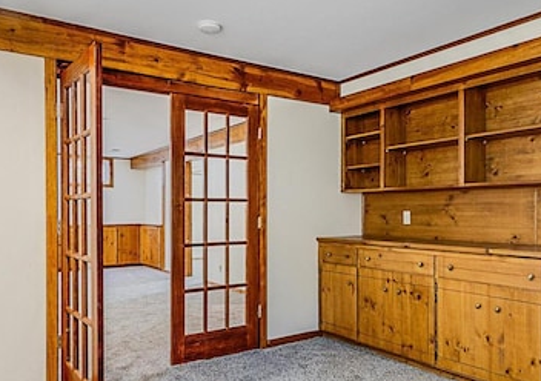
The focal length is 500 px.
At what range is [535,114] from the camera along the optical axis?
3398 millimetres

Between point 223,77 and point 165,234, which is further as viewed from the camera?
point 165,234

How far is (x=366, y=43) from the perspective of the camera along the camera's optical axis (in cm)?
366

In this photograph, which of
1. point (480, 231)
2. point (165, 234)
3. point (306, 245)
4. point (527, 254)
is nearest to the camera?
point (527, 254)

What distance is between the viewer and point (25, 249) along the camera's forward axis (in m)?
3.14

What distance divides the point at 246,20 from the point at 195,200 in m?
1.45

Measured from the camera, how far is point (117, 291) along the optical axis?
7286 mm

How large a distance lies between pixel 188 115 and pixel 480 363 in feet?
9.01

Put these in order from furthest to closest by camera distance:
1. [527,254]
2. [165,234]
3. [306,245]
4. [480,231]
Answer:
[165,234], [306,245], [480,231], [527,254]

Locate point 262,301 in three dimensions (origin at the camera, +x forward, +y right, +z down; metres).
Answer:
(4.19, -0.07, 0.94)

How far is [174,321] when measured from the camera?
12.5ft

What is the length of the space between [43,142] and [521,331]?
3.15 m

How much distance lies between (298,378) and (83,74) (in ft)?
7.76

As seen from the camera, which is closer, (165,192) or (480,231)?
(480,231)

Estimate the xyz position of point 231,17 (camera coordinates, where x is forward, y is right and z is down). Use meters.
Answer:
(3.21, -0.24, -1.08)

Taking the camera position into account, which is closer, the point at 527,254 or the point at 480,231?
the point at 527,254

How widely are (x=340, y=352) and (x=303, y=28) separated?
8.19ft

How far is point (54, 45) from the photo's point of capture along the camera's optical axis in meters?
3.28

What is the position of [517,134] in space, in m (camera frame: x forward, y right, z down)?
(3.38, 1.69, -0.38)

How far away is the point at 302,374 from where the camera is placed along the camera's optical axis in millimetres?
3491

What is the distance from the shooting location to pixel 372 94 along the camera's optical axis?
4274 mm

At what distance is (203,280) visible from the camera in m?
4.00

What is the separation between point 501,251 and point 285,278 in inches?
74.2
